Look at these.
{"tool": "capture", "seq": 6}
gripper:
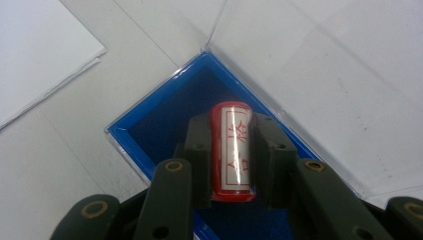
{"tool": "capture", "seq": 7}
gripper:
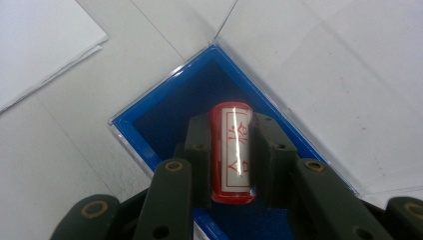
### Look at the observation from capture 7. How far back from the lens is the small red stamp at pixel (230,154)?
approx. 3.6 in

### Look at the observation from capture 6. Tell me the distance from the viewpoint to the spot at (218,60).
approx. 5.7 in

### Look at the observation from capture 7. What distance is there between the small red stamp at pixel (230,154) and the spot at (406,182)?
approx. 6.0 in

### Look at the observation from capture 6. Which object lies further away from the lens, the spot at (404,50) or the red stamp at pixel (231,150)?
the spot at (404,50)

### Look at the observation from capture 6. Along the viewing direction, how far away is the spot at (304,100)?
approx. 6.3 in

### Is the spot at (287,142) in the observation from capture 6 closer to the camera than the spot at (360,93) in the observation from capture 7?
yep

